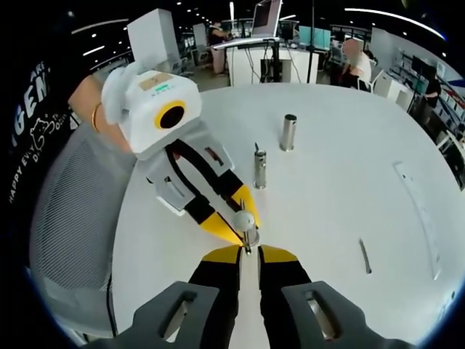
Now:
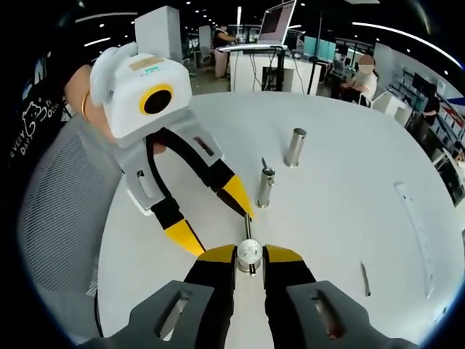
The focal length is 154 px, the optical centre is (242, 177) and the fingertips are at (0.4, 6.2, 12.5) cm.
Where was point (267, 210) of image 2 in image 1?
[265, 191]
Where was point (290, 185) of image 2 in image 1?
[286, 168]
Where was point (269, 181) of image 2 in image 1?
[261, 162]
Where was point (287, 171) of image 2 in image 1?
[282, 155]
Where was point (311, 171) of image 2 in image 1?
[307, 154]
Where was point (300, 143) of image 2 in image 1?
[292, 128]
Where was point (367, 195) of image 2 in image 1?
[364, 175]
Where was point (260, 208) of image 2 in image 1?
[258, 189]
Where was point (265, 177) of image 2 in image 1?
[257, 158]
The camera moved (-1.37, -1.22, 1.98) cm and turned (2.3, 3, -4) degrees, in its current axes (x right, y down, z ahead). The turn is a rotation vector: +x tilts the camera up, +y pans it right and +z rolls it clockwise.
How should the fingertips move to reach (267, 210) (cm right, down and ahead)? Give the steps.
Match in image 1: (265, 191)
Lens distortion: small
Corrected for the turn = (265, 191) rotated by (-2.3, -3, 4) degrees = (256, 198)
Disparity in y = 198 - 210 = -12 px
Pixels from centre = 198 - 177 = 21 px
Depth = (focal length × move down - pixels from centre × move ahead) / disparity = (154 × (-1.22) - 21 × 1.98) / (-12) = (-187.88 - 41.58) / (-12) = -229.46 / (-12) = 19.1 cm
Right of the camera ≈ 3.2 cm
Down from the camera ≈ 4.3 cm
From the fingertips = (right, down, depth) - fingertips = (3.2, 4.3, 19.1) - (0.4, 6.2, 12.5) = (2.8, -1.9, 6.6) cm
Would closing now pinch that exact spot? no
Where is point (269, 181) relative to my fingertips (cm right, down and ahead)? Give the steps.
Match in image 1: (261, 162)
Lens distortion: small
Corrected for the turn = (261, 162) rotated by (-2.3, -3, 4) degrees = (254, 169)
Disparity in x = 254 - 269 = -15 px
Pixels from centre = 254 - 242 = 12 px
Depth = (focal length × move right - pixels from centre × move ahead) / disparity = (154 × (-1.37) - 12 × 1.98) / (-15) = (-210.98 - 23.76) / (-15) = -234.74 / (-15) = 15.6 cm
Right of the camera = (x - centre x) × depth / focal length = (269 - 242) × 15.6 / 154 = 2.7 cm
Down from the camera = (y - centre y) × depth / focal length = (181 - 177) × 15.6 / 154 = 0.4 cm
From the fingertips = (right, down, depth) - fingertips = (2.7, 0.4, 15.6) - (0.4, 6.2, 12.5) = (2.3, -5.8, 3.1) cm
Would closing now pinch that exact spot? no
